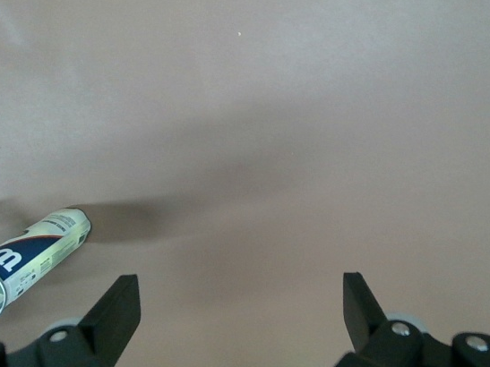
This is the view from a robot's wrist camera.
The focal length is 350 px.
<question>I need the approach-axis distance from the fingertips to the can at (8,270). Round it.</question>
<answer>27 centimetres.</answer>
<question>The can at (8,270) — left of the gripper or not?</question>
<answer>Yes.</answer>
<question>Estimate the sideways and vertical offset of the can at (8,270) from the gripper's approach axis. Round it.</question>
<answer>32 centimetres left / 12 centimetres down.</answer>
